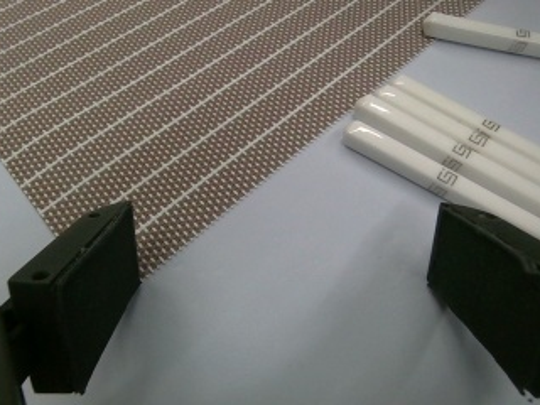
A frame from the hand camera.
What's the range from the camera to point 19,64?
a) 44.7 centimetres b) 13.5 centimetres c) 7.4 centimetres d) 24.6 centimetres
b

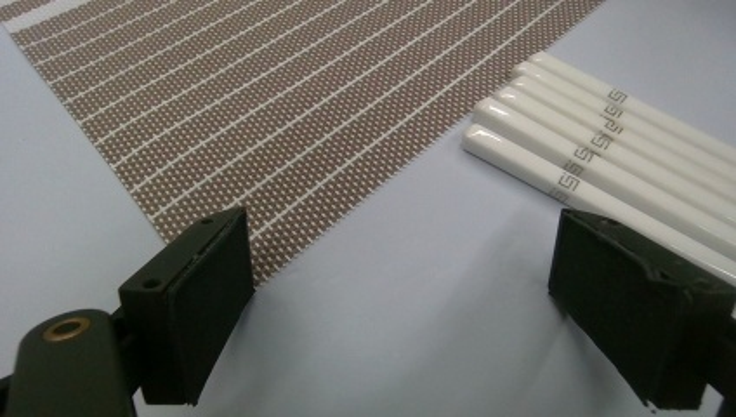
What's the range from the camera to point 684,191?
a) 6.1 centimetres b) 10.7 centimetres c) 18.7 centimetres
b

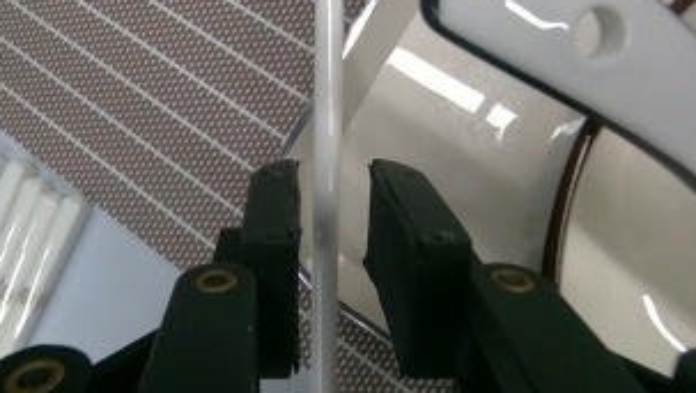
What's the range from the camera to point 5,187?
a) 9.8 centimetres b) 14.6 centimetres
b

